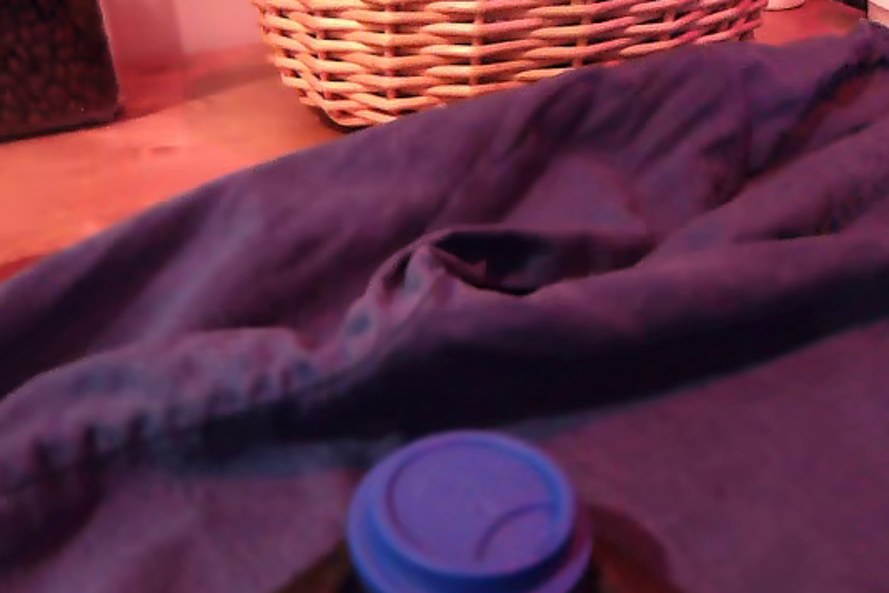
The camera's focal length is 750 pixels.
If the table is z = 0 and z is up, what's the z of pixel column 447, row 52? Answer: It's 44mm up.
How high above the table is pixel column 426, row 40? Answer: It's 48mm up.
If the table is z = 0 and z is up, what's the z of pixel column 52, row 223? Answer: Its height is 0mm.
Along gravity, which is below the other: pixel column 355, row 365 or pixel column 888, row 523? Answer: Pixel column 888, row 523 is lower.
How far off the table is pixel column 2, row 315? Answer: Its height is 37mm.
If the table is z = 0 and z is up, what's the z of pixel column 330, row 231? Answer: Its height is 30mm.
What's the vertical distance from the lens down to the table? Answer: It's 121mm up.
